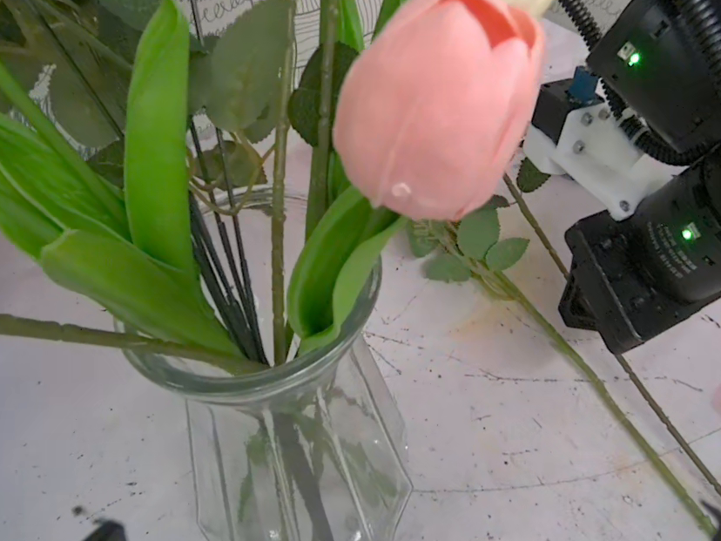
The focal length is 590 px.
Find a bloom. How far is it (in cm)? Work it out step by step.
Location: (441, 87)
Edge pixels: (365, 194), (524, 12)
Span in pixels = √((524 − 365)² + (194 − 12)²) = 242 px
Real span ≈ 3.9 cm
Depth = focal length × real span ÷ span in pixels = 590 × 3.9 ÷ 242 = 9.5 cm
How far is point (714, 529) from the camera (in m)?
0.317
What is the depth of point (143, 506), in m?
0.331
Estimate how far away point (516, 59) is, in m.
0.092
